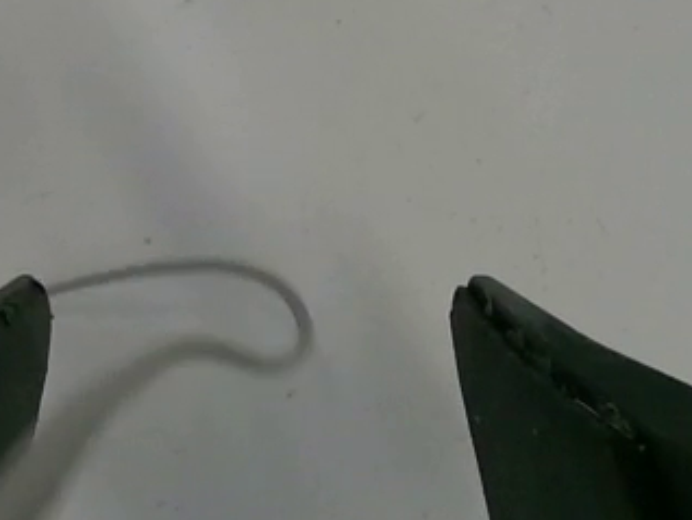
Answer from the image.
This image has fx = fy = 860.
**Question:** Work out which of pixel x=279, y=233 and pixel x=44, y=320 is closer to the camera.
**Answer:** pixel x=44, y=320

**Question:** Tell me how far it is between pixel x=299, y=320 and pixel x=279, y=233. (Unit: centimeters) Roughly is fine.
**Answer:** 4 cm

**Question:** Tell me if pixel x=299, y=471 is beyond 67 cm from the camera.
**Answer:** nope

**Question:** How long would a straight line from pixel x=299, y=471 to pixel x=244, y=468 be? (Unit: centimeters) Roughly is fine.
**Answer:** 2 cm

